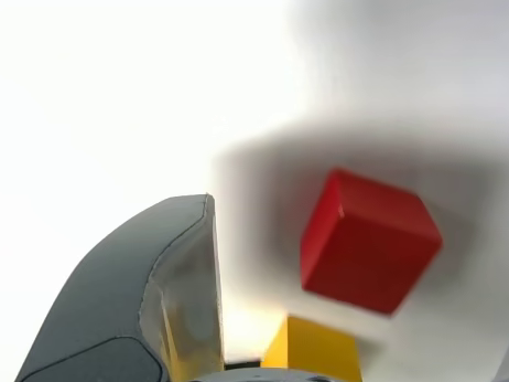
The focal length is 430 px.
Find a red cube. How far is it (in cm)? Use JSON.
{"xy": [371, 237], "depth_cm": 15.9}
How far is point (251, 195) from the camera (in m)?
0.201
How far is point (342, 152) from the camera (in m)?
0.183
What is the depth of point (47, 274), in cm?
24.7
